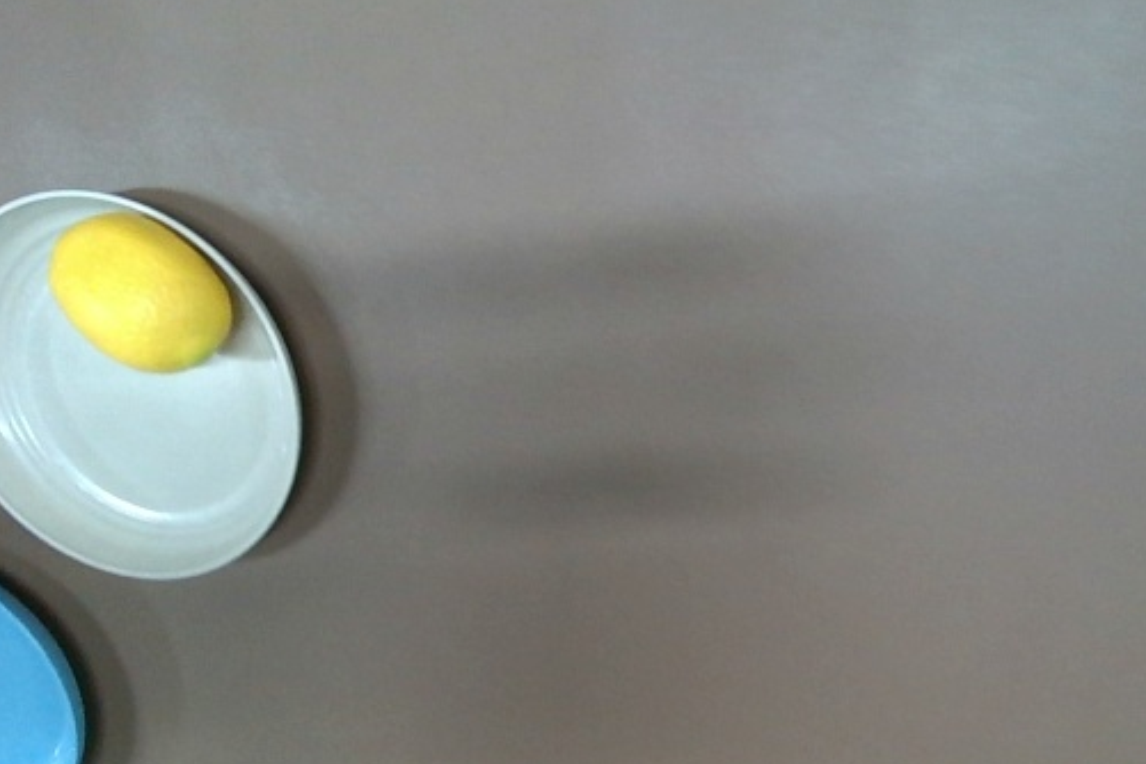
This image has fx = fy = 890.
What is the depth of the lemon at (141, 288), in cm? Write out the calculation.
Real size ~ 6.1 cm
Opposite edges: (89, 341), (186, 244)
Apparent size = sqrt((186 - 89)**2 + (341 - 244)**2) = 137 px
Depth = focal length * real size / apparent size = 890 * 6.1 / 137 = 39.6 cm
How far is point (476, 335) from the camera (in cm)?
43.9
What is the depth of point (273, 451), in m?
0.458
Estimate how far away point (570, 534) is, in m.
0.462
